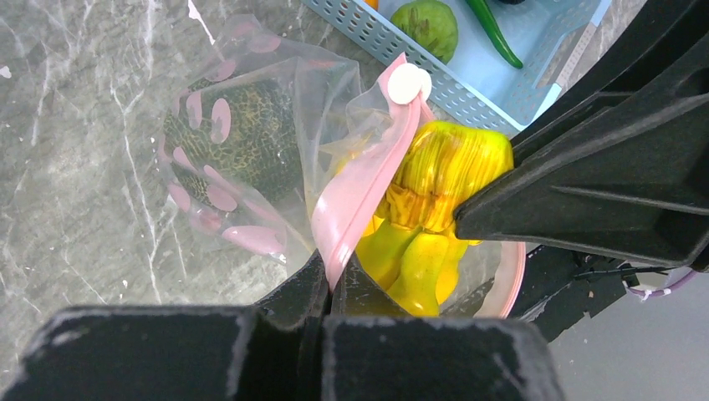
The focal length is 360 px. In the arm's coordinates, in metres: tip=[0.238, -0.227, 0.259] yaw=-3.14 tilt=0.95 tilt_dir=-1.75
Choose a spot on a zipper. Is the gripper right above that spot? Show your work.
Zipper: pixel (359, 188)
Where the gripper would land: (291, 226)
Offset right in the image ~ 0.001 m
Offset up in the image ~ 0.021 m
Image right, in the arm's axes = (cos(yaw), sin(yaw)) = (cos(-3.14), sin(-3.14)) = (-1.000, -0.002)
Image up, in the arm's axes = (-sin(yaw), cos(yaw)) = (0.002, -1.000)
Move = offset right * image right + offset up * image up = 0.001 * (-1.000, -0.002) + 0.021 * (0.002, -1.000) = (-0.001, -0.021) m
Goal = tip + move = (0.238, -0.227) + (-0.001, -0.021) = (0.237, -0.248) m
Length of the move = sqrt((-0.001)**2 + (-0.021)**2) = 0.021 m
Lined up (within 0.02 m)? 0.021 >= 0.02, so no
